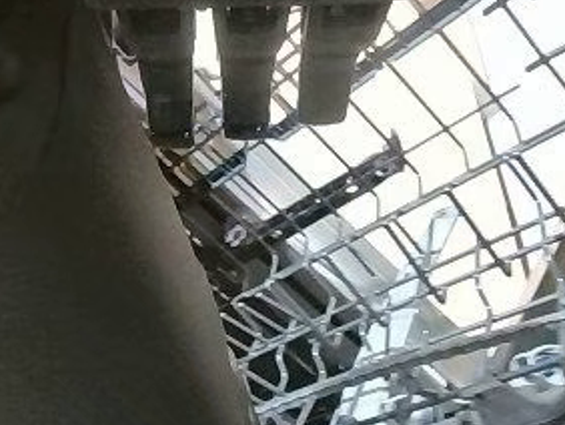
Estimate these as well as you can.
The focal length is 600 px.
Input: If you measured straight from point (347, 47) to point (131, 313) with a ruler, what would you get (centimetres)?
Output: 6.9cm
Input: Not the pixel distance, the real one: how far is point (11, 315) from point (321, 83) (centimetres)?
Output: 8.9cm
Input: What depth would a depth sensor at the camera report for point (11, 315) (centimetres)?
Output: 6.0cm
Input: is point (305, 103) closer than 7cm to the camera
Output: no
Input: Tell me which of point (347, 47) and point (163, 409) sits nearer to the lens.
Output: point (163, 409)
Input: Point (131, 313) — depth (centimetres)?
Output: 6.9cm
